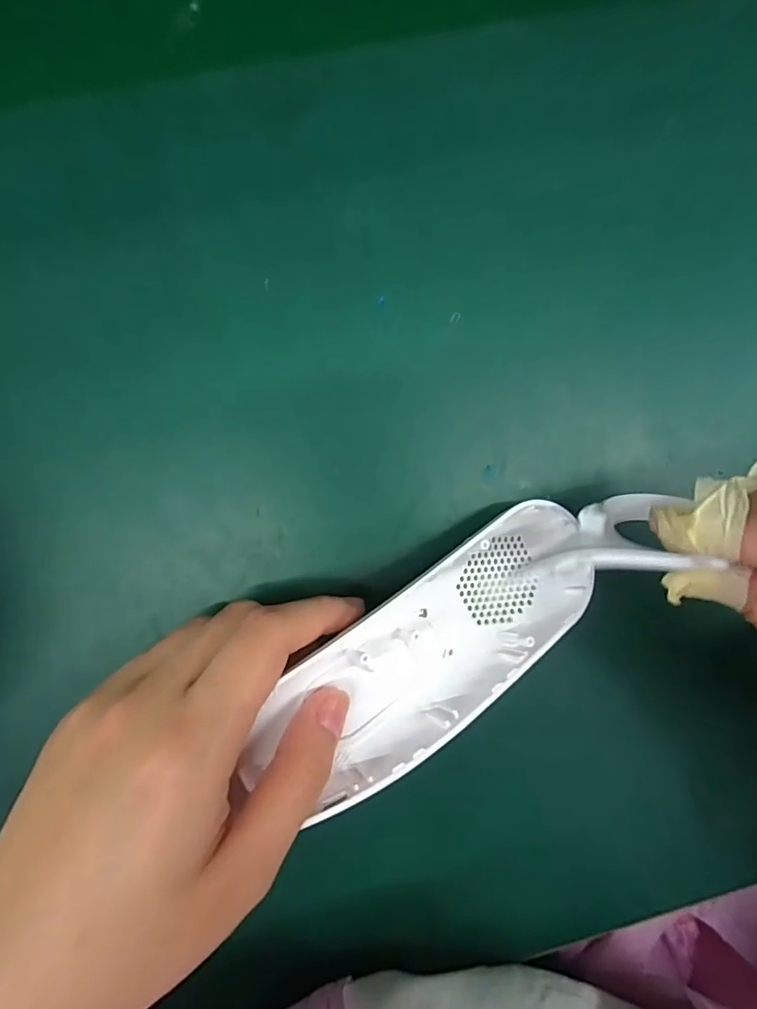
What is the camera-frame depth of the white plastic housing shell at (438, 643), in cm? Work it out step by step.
Edges: (238, 776), (577, 529)
Physical size across the line of sight ≈ 15.6 cm
Size in pixels = √((577 − 238)² + (776 − 529)²) = 419 px
Focal length ≈ 510 px
Depth = focal length × physical size ÷ size in pixels = 510 × 15.6 ÷ 419 = 19.0 cm
